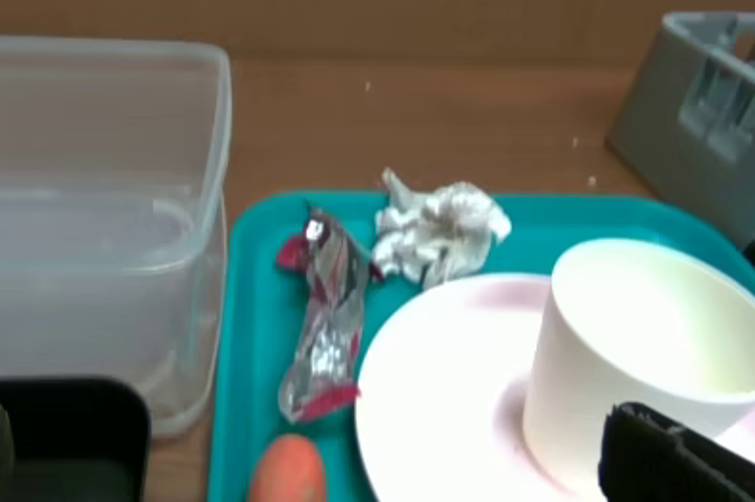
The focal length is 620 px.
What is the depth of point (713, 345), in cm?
23.3
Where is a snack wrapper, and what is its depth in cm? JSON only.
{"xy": [320, 253], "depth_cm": 29.8}
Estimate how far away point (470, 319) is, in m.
0.318
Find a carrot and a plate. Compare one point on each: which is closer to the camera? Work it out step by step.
Carrot: at (288, 495), depth ≈ 22.2 cm
Plate: at (466, 495), depth ≈ 25.0 cm
Compare the depths: 22.2 < 25.0
Closer: carrot
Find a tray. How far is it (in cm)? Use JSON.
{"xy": [556, 221], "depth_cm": 40.8}
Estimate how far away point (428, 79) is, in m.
0.590
